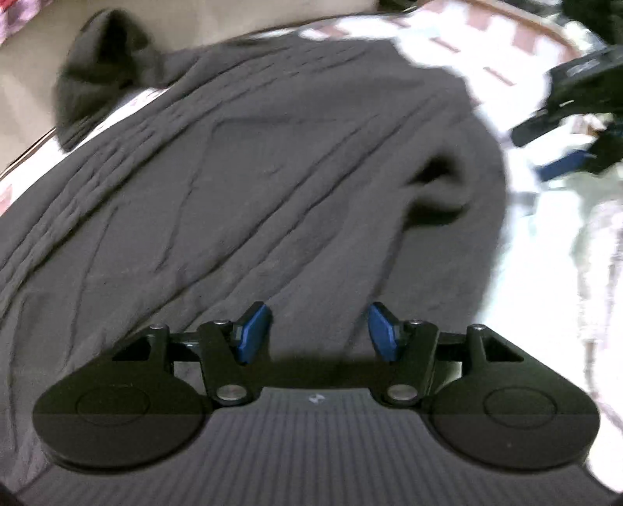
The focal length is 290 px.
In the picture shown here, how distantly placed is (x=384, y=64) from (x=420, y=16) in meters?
0.49

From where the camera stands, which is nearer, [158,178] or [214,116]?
[158,178]

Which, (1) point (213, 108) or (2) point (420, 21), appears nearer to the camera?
(1) point (213, 108)

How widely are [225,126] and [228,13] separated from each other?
30.2 cm

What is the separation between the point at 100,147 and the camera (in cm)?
23.2

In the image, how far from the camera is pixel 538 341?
171 mm

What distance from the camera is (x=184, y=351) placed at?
0.294ft

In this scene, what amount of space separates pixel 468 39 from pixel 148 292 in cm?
78.3

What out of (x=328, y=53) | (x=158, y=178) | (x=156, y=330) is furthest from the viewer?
(x=328, y=53)

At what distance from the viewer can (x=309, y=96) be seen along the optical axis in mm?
282

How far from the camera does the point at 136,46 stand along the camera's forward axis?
0.26 m

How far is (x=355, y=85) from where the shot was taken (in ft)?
0.97

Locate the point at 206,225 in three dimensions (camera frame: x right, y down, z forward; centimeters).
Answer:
(-7.6, -1.0, 19.6)

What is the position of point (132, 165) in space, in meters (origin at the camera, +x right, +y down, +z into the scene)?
(-0.165, -0.067, 0.222)

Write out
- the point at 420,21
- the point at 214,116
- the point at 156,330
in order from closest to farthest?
1. the point at 156,330
2. the point at 214,116
3. the point at 420,21

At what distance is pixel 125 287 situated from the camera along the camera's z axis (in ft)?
0.55

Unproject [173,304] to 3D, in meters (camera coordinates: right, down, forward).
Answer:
(-0.086, 0.041, 0.161)

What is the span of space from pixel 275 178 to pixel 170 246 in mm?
93

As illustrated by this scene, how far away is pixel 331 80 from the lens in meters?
0.30

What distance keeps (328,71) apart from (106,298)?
12.95 inches

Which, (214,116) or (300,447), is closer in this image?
(300,447)

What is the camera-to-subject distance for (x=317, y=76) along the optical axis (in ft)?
1.00

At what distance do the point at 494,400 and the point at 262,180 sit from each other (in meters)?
0.21
